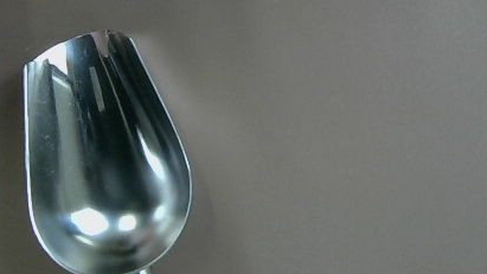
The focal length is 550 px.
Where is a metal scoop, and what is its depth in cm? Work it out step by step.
Pixel: (109, 189)
Edges: (28, 197), (189, 194)
Size in the image = sqrt((189 - 28)**2 + (197 - 194)**2) = 161 px
Physical size ~ 9.6 cm
Depth = focal length * physical size / size in the image = 550 * 9.6 / 161 = 32.8 cm
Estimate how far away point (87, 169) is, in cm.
33.3
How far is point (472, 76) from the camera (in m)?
0.36
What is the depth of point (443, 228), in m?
0.36
